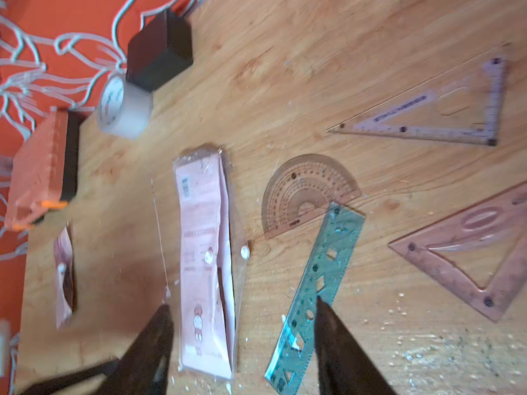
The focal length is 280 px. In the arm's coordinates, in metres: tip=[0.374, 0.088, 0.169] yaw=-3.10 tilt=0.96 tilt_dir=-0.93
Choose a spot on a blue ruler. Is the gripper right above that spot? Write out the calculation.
Blue ruler: pixel (341, 226)
Going straight down, the gripper lands at: (371, 280)
Error right in the picture ≈ -0.019 m
Error up in the picture ≈ 0.038 m
Picture right, in the arm's axes = (cos(yaw), sin(yaw)) = (cos(-3.10), sin(-3.10)) = (-0.999, -0.042)
Picture up, in the arm's axes = (-sin(yaw), cos(yaw)) = (0.042, -0.999)
Move = error right * picture right + error up * picture up = -0.019 * (-0.999, -0.042) + 0.038 * (0.042, -0.999) = (0.021, -0.037) m
Goal = tip + move = (0.374, 0.088) + (0.021, -0.037) = (0.395, 0.051) m
Length of the move = sqrt(0.021^2 + (-0.037)^2) = 0.043 m
Lined up (within 0.02 m)? 0.043 >= 0.02, so no
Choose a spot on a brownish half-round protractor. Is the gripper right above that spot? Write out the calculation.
Brownish half-round protractor: pixel (311, 180)
Going straight down, the gripper lands at: (371, 280)
Error right in the picture ≈ -0.043 m
Error up in the picture ≈ 0.077 m
Picture right, in the arm's axes = (cos(yaw), sin(yaw)) = (cos(-3.10), sin(-3.10)) = (-0.999, -0.042)
Picture up, in the arm's axes = (-sin(yaw), cos(yaw)) = (0.042, -0.999)
Move = error right * picture right + error up * picture up = -0.043 * (-0.999, -0.042) + 0.077 * (0.042, -0.999) = (0.046, -0.075) m
Goal = tip + move = (0.374, 0.088) + (0.046, -0.075) = (0.420, 0.013) m
Length of the move = sqrt(0.046^2 + (-0.075)^2) = 0.088 m
Lined up (within 0.02 m)? 0.088 >= 0.02, so no
